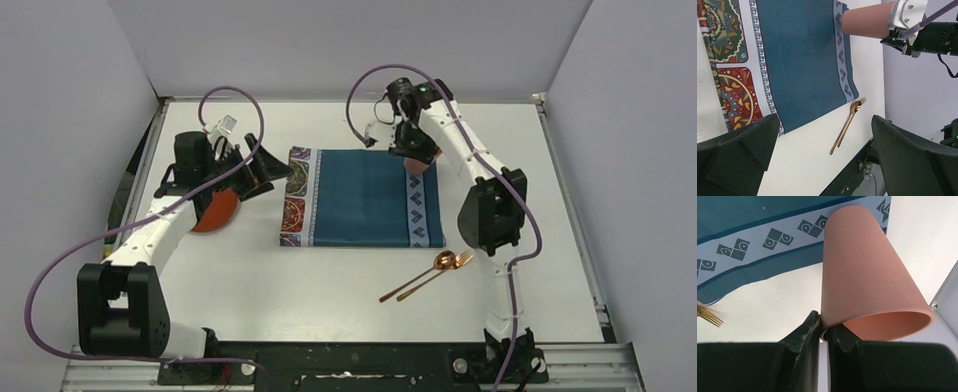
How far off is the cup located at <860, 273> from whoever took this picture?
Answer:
0.107 m
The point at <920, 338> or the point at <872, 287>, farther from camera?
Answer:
The point at <920, 338>
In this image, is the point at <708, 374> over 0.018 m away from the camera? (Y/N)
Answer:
Y
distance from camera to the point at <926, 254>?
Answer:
0.303 m
